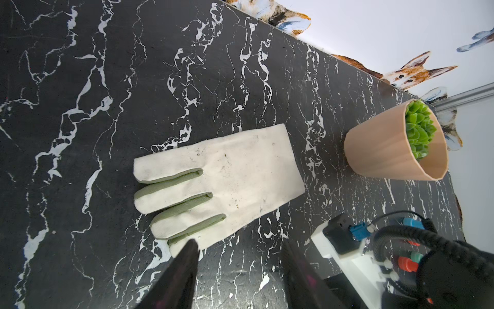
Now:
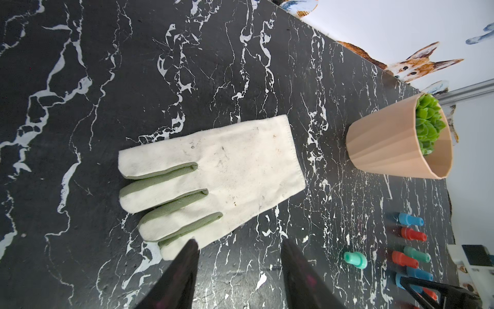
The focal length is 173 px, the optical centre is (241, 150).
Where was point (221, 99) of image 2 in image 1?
[224, 111]
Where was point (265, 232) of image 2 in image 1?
[266, 234]
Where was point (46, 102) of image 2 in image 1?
[75, 118]
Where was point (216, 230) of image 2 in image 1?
[220, 231]
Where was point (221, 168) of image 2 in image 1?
[224, 173]
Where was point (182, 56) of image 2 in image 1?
[189, 75]
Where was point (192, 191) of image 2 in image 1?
[198, 194]
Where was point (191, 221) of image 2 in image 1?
[197, 221]
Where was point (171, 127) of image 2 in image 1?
[179, 137]
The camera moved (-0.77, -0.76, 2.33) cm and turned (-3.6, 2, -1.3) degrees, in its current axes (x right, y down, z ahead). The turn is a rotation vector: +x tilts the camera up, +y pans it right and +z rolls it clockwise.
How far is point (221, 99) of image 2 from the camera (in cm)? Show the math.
In image 1: (224, 111)
Lens distortion: small
With the camera's turn undone = (224, 111) rotated by (3.6, -2, 1.3) degrees = (219, 99)
Parallax in x = 219 - 221 = -2 px, too small to triangulate
Depth ≈ 26.4 cm
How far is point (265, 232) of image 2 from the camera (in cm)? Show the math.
In image 1: (266, 234)
Lens distortion: small, but non-square pixels can throw off triangulation
Depth ≈ 26.6 cm
